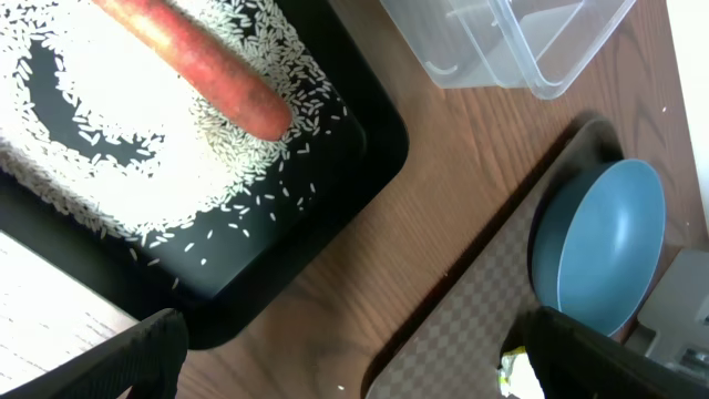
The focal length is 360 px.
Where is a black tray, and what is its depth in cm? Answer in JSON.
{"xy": [223, 295], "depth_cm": 23.1}
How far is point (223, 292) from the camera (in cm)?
23.3
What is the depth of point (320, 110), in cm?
24.3
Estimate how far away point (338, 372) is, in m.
0.294
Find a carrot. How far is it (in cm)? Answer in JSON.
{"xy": [217, 73], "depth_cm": 18.6}
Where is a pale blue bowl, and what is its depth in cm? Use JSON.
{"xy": [602, 226], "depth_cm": 42.5}
